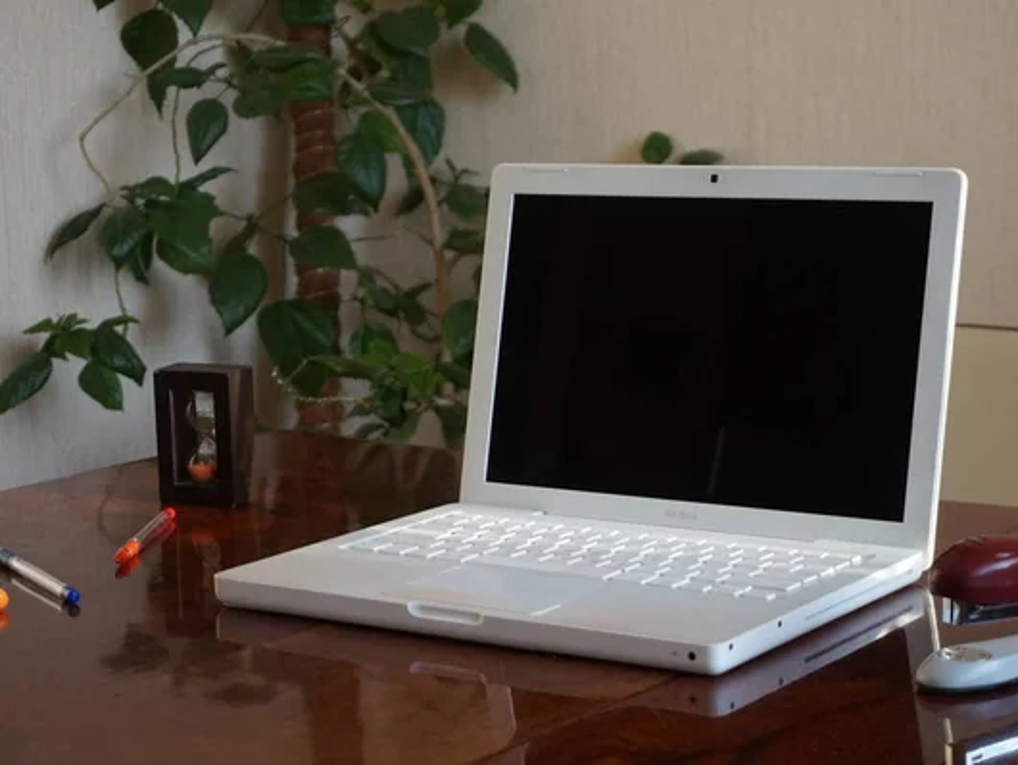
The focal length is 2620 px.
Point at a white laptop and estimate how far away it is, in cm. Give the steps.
Location: (677, 419)
Opposite edges: (227, 604), (959, 235)
Span in the image = sqrt((959 - 227)**2 + (604 - 235)**2) = 820 px
True span ~ 44.8 cm
Distance = focal length * true span / span in the image = 2620 * 44.8 / 820 = 143.1 cm
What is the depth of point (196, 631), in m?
1.312
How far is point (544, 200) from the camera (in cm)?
152.3
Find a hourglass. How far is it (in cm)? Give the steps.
Location: (204, 433)
Opposite edges: (202, 366), (204, 504)
Span in the image = sqrt((204 - 202)**2 + (504 - 366)**2) = 138 px
True span ~ 8.5 cm
Distance = focal length * true span / span in the image = 2620 * 8.5 / 138 = 161.4 cm
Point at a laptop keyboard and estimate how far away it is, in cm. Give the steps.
Location: (615, 554)
Opposite edges: (342, 546), (861, 573)
Span in the image = sqrt((861 - 342)**2 + (573 - 546)**2) = 520 px
True span ~ 27.6 cm
Distance = focal length * true span / span in the image = 2620 * 27.6 / 520 = 139.1 cm
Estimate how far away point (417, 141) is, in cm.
238.3
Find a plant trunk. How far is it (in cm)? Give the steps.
Location: (304, 168)
Opposite edges: (308, 29), (323, 429)
Span in the image = sqrt((323 - 308)**2 + (429 - 29)**2) = 400 px
True span ~ 37.1 cm
Distance = focal length * true span / span in the image = 2620 * 37.1 / 400 = 243.0 cm
